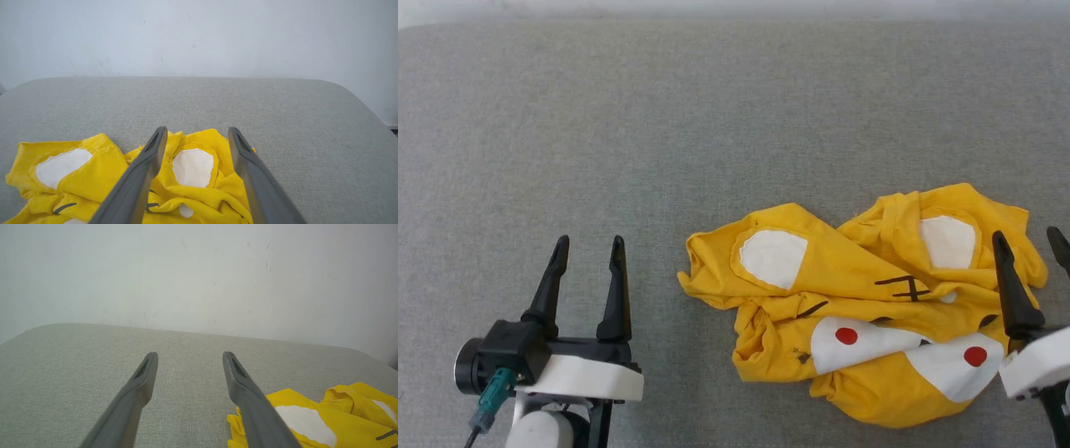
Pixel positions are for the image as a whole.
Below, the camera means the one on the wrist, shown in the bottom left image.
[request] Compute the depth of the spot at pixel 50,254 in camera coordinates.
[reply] 0.46 metres
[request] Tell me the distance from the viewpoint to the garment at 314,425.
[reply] 0.19 metres
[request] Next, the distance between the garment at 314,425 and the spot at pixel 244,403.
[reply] 0.19 metres
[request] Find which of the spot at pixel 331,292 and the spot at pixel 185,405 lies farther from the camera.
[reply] The spot at pixel 331,292
